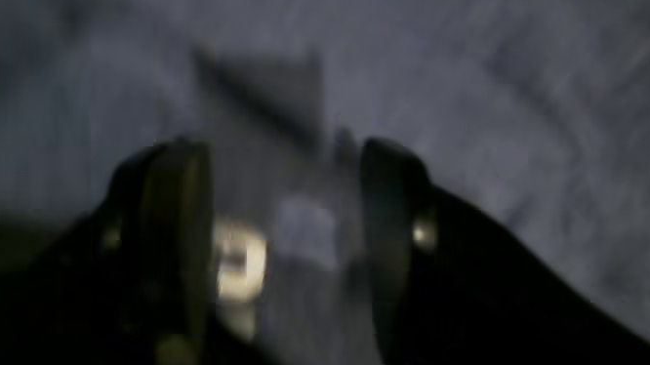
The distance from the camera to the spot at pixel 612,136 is 23 cm.
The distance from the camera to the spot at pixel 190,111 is 17 cm.
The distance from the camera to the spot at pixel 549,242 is 22 cm.
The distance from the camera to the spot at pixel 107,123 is 16 cm.
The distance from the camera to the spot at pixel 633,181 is 23 cm.
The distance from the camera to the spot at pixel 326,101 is 19 cm.
